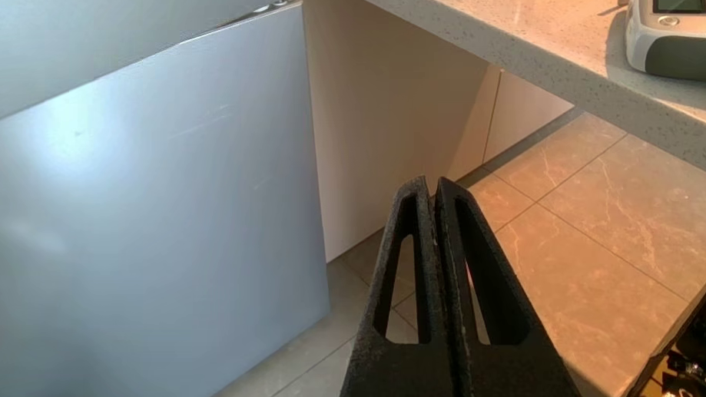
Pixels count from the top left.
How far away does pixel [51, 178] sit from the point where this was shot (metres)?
0.616 metres
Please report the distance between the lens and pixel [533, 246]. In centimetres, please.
138.4 centimetres
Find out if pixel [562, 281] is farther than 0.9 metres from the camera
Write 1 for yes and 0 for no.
1
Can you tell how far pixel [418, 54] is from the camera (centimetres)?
103.7 centimetres
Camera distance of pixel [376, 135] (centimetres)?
109.8 centimetres
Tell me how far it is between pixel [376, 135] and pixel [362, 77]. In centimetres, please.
16.3 centimetres
